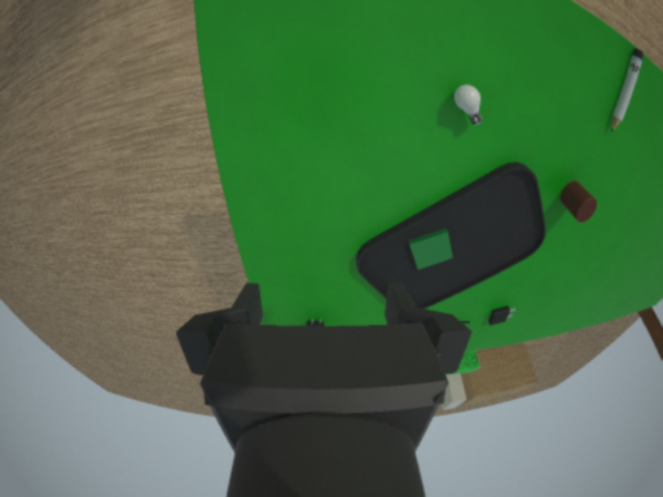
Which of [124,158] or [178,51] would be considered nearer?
[178,51]

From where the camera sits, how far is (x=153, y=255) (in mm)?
1267

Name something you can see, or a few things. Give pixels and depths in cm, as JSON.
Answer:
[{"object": "marker", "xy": [618, 110], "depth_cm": 18.5}, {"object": "bulb", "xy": [469, 102], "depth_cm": 20.1}, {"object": "tile", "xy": [431, 249], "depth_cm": 33.9}, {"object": "cylinder", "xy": [578, 201], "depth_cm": 25.4}, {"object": "tray", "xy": [477, 236], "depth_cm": 33.4}, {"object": "charger", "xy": [500, 315], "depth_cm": 45.2}]

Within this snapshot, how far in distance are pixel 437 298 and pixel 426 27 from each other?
369 millimetres

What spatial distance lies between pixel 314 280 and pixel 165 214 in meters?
1.018

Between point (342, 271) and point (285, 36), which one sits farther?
point (342, 271)

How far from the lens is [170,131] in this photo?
0.842 metres

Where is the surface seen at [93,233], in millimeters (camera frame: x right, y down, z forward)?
(-1285, -81, 1149)

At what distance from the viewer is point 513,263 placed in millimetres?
361

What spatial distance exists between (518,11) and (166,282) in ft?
5.688

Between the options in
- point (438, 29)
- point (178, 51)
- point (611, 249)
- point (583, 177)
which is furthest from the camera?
point (178, 51)

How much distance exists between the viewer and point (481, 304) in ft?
1.474

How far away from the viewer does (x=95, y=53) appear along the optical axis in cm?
57.9

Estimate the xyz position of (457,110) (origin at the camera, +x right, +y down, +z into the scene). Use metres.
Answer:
(0.120, -0.131, 0.228)

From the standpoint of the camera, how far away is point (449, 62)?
197mm

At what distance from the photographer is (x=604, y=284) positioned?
0.441 metres

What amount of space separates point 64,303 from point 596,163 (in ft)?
10.206

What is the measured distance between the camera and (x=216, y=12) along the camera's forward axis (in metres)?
0.163
